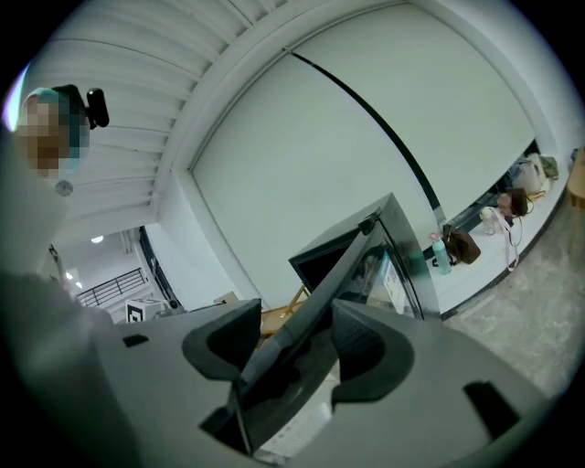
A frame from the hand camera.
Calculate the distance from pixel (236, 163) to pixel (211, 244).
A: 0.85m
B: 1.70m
A
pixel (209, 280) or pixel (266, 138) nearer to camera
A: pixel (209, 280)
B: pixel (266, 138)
B
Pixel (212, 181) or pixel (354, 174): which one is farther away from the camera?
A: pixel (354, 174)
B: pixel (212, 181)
B
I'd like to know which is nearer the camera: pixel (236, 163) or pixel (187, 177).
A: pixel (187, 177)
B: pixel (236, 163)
B
